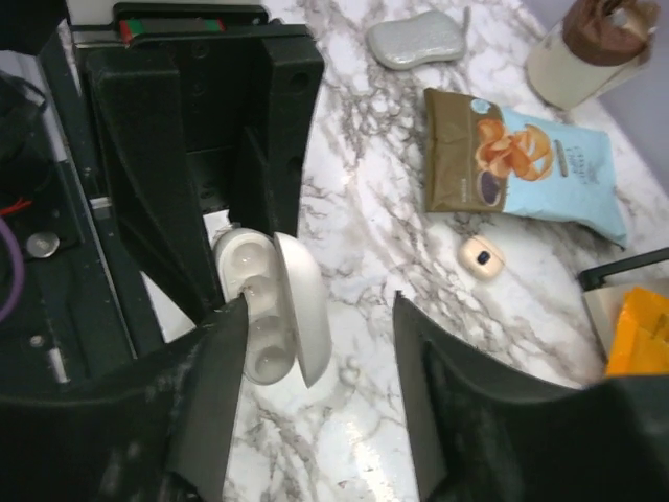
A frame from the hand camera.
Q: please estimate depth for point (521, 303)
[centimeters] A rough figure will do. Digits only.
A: 50
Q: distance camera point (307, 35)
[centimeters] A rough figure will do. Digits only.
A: 14
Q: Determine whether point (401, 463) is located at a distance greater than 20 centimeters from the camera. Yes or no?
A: Yes
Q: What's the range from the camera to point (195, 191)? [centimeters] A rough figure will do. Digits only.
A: 14
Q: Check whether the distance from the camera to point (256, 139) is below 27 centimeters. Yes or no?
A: Yes
